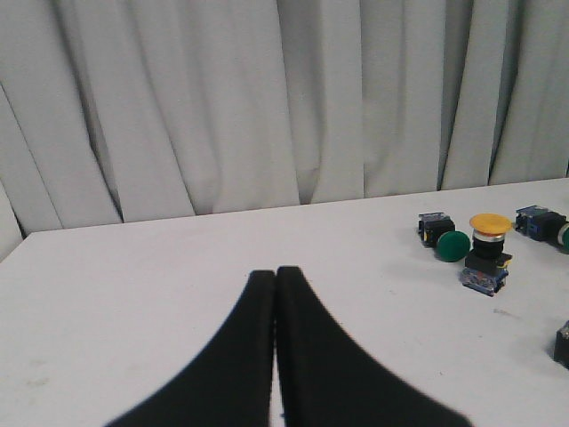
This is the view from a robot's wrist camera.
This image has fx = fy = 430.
1. What's the camera depth reading for pixel column 99, row 115 (mm)? Roughly is fine.
600
2. Work out how far pixel column 339, row 118 is from the camera's viewpoint. I need it in mm. Roughly is fine.
624
3. For the log: distance between pixel column 105, row 326 and pixel column 354, row 118 (mm)? Roughly is fine.
417
4. What's the depth to pixel column 105, row 326 (mm)? Roughly is fine.
463
